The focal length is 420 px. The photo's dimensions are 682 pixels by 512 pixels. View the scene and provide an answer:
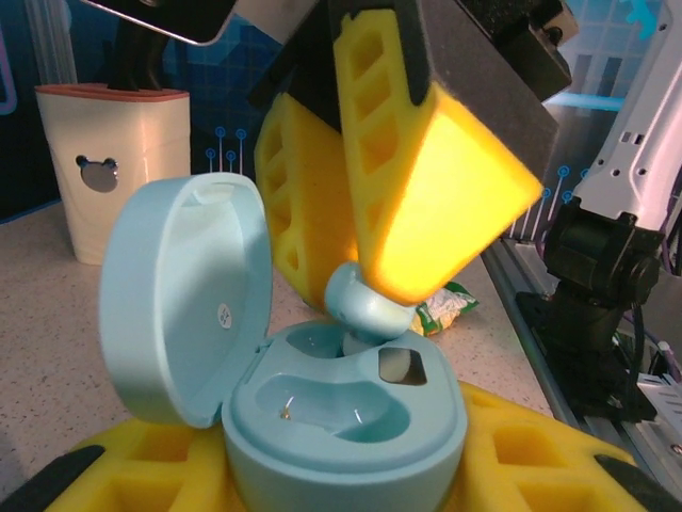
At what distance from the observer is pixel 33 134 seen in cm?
67.2

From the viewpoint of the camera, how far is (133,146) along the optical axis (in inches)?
17.38

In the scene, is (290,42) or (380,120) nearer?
(380,120)

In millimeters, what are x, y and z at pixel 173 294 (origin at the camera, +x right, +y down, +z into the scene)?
(-25, 6, 62)

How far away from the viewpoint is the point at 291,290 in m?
0.49

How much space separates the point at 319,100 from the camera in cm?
12.3

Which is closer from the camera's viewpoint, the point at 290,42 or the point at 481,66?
the point at 481,66

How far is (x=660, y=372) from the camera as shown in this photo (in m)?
0.41

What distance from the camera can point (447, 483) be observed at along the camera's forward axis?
58mm

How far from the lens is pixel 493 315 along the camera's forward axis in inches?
19.07

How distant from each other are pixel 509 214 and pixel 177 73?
0.72m

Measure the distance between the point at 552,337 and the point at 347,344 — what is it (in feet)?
1.34

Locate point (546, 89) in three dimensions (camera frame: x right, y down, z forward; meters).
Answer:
(0.060, -0.049, 0.121)

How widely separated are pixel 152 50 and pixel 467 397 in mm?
534

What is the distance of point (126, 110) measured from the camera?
1.391ft

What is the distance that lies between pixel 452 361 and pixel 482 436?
1.166 ft

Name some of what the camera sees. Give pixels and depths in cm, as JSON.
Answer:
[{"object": "open pale-blue pebble-shaped charging case", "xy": [341, 421], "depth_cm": 6.9}]

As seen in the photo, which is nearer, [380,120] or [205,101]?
[380,120]
